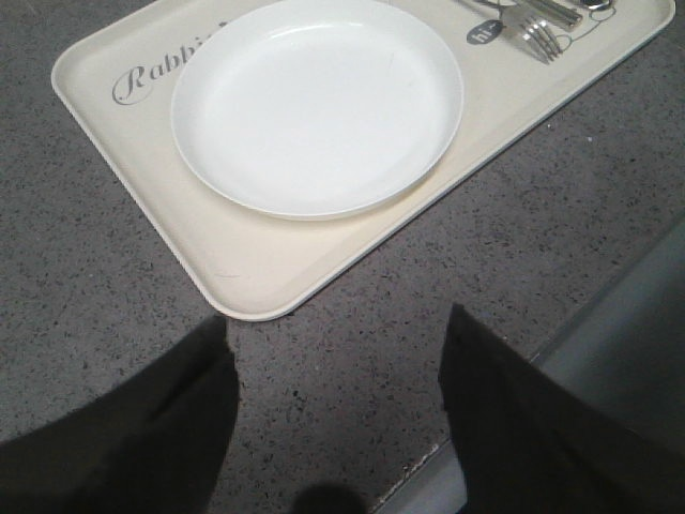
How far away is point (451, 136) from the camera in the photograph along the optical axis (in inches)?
12.24

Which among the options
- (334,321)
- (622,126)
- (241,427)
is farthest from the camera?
(622,126)

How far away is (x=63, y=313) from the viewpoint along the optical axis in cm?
29.0

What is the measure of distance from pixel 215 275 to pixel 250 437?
3.50 inches

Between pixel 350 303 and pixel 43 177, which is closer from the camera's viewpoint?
pixel 350 303

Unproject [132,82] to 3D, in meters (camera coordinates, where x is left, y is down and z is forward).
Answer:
(0.149, -0.106, 0.373)

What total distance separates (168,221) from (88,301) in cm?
6.2

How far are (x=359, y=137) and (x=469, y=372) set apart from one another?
0.246m

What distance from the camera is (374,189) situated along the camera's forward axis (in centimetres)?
31.1

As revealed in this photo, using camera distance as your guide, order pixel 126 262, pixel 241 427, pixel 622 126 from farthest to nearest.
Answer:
pixel 622 126
pixel 126 262
pixel 241 427

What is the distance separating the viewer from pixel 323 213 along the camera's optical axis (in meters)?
0.294

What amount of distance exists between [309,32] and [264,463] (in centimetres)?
28.5

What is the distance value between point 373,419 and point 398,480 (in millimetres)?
28

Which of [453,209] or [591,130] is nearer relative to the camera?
[453,209]

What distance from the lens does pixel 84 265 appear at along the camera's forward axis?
305 mm

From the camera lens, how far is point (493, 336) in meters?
0.103

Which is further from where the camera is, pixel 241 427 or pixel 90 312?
pixel 90 312

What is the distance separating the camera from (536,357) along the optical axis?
0.260 meters

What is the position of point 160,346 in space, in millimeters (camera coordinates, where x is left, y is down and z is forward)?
(96, 59, 277)

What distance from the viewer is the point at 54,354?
0.278m

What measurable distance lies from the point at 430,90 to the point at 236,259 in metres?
0.167

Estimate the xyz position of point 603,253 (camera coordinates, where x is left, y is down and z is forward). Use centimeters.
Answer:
(-14.0, 1.1, 28.5)

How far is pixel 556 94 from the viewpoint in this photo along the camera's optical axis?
342 millimetres
